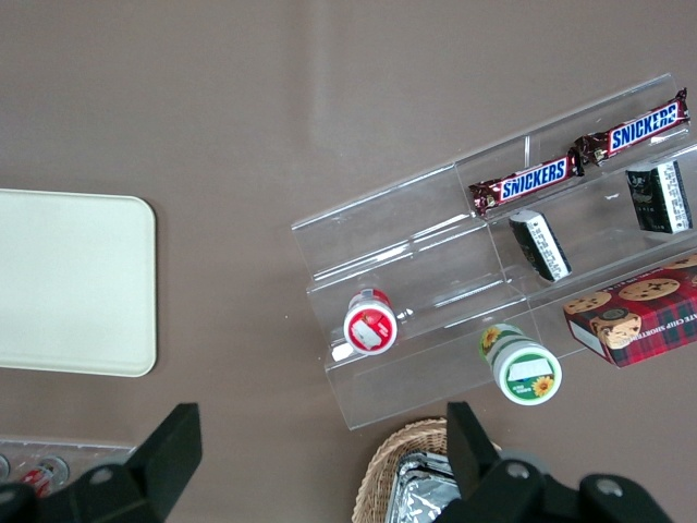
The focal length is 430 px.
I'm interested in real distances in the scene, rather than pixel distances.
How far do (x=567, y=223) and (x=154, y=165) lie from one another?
549 mm

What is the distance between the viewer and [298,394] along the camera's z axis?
2.010 ft

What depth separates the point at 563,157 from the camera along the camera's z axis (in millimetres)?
477

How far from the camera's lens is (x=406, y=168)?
56.0 centimetres

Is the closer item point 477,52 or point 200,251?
point 477,52

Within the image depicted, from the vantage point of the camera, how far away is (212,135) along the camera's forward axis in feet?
1.869

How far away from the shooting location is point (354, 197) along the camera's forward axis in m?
0.567

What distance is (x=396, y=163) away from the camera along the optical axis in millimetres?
560

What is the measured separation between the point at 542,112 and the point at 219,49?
41.7cm

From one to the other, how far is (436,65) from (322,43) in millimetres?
145

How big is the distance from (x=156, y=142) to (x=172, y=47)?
121mm

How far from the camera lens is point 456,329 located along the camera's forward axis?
580 mm

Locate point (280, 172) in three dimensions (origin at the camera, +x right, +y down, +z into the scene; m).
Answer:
(-0.099, -0.113, 0.571)

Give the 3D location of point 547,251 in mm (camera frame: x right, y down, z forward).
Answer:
(193, -7, 436)

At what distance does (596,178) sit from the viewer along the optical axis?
500 mm

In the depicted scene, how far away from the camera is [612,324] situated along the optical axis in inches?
14.10

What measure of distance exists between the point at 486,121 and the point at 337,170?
0.199m

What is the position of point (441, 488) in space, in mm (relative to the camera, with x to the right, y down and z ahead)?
(109, 290, 546)

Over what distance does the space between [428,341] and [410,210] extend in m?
0.178

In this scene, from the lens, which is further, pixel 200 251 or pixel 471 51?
pixel 200 251
